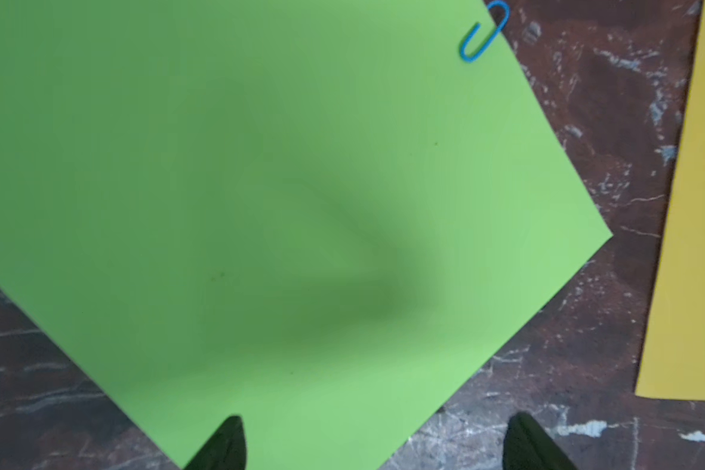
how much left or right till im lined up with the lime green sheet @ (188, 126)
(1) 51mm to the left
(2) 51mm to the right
1
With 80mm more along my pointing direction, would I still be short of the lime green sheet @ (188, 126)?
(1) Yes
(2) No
2
